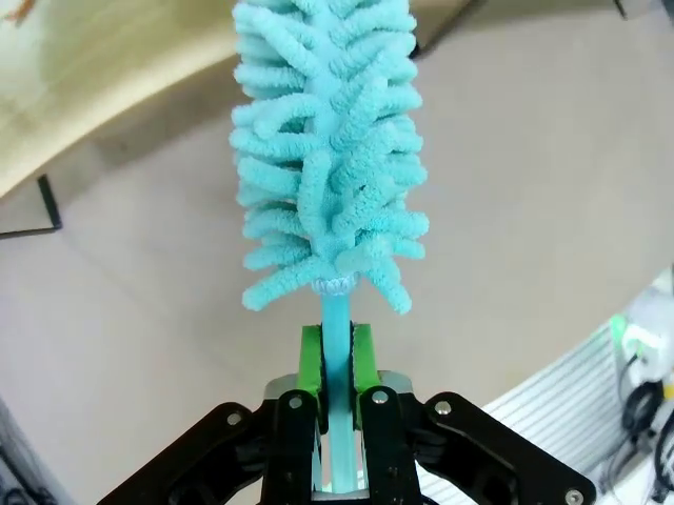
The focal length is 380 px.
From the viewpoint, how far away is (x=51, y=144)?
17.0 cm

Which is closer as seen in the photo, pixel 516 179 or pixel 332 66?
pixel 332 66

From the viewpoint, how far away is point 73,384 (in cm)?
33.8

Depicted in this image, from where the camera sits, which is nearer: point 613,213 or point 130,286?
point 130,286

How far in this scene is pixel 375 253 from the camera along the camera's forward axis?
109 millimetres

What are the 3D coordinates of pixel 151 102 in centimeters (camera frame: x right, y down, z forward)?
(-10.4, -8.7, 18.4)

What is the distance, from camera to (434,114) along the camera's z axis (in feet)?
1.187

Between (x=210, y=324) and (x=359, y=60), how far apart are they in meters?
0.311

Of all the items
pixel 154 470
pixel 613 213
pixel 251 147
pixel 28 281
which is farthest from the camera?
pixel 613 213

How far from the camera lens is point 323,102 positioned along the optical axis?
10.0 cm

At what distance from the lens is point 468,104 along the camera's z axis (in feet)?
1.200

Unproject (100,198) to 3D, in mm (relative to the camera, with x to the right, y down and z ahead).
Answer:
(-232, -59, 322)

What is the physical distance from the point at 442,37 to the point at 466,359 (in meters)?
0.356

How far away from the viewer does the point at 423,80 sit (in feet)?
1.166

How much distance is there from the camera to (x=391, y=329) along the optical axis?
38.5cm

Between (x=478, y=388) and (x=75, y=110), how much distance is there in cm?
46.4

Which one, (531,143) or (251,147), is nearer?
(251,147)

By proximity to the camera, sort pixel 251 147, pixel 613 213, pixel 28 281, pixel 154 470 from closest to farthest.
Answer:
pixel 154 470 → pixel 251 147 → pixel 28 281 → pixel 613 213

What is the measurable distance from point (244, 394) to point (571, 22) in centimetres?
61.0

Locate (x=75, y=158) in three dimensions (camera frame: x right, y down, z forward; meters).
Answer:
(-0.264, -0.101, 0.312)

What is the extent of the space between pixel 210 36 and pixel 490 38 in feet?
1.080

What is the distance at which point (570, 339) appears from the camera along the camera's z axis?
42.8 cm

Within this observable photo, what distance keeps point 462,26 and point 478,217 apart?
0.215 m
